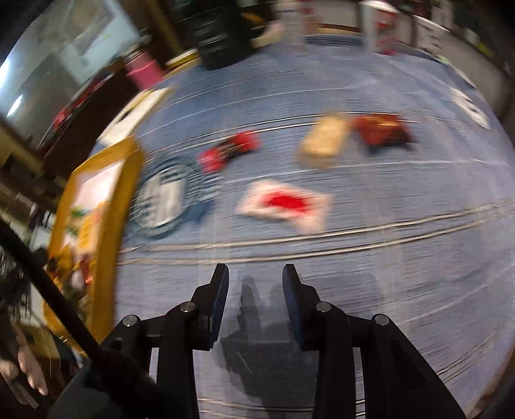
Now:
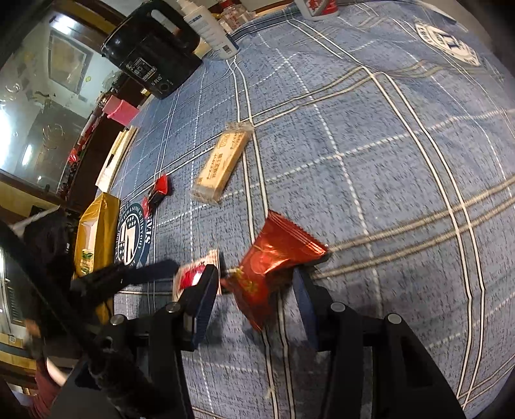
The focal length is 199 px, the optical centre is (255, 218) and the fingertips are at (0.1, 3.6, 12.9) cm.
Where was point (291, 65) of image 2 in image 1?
[374, 86]
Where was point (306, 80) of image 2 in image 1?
[387, 102]
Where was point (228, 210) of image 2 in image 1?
[341, 180]
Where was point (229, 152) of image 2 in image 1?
[339, 132]
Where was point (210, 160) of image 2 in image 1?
[319, 133]
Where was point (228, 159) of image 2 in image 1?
[340, 137]
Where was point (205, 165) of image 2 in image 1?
[308, 135]
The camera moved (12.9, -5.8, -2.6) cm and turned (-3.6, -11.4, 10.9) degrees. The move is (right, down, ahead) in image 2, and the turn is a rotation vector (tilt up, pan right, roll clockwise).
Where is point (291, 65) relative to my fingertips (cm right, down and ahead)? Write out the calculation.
In image 1: (374, 86)
Lens distortion: too large to triangulate
Depth ≈ 18.5 cm
Right of the camera ≈ 4.3 cm
Down from the camera ≈ -18.5 cm
Offset = (right, down, depth) - fingertips = (4.3, -18.5, 18.5) - (0.1, 3.6, 12.9) = (4.2, -22.1, 5.6) cm
Would the fingertips close on that exact spot? no
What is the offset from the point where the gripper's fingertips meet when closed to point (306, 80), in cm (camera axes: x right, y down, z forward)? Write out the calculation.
In image 1: (387, 102)
Lens distortion: too large to triangulate
Depth ≈ 17.8 cm
Right of the camera ≈ 5.7 cm
Down from the camera ≈ -15.4 cm
Offset = (right, down, depth) - fingertips = (5.7, -15.4, 17.8) - (0.1, 3.6, 12.9) = (5.6, -19.0, 4.9) cm
Would the fingertips close on that exact spot? no
